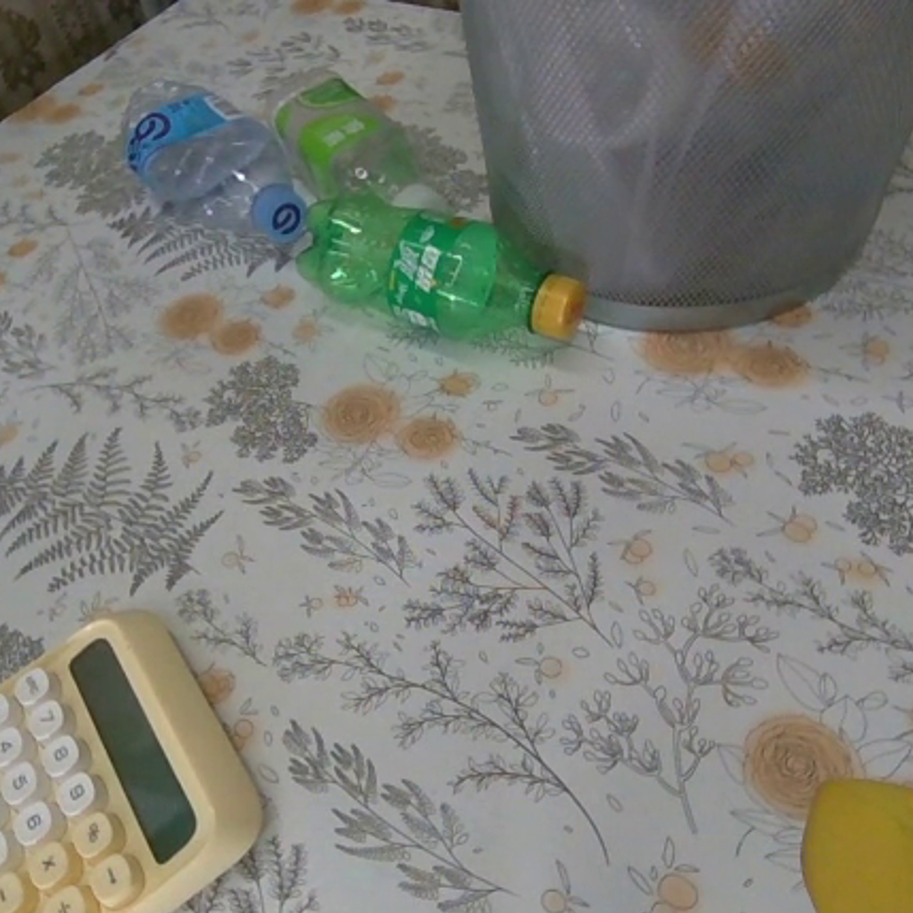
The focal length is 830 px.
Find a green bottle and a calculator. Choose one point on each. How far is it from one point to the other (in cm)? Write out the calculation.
Green bottle: at (435, 271), depth ≈ 41.8 cm
Calculator: at (101, 775), depth ≈ 32.8 cm
Gap in the image plane ≈ 26.4 cm
Depth gap = 41.8 − 32.8 = 9.0 cm
Straight-line distance = √(gap in the image plane² + depth gap²) = √(26.4² + 9.0²) = 27.9 cm
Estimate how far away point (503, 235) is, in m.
0.433
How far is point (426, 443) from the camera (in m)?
0.422
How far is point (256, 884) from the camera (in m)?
0.313
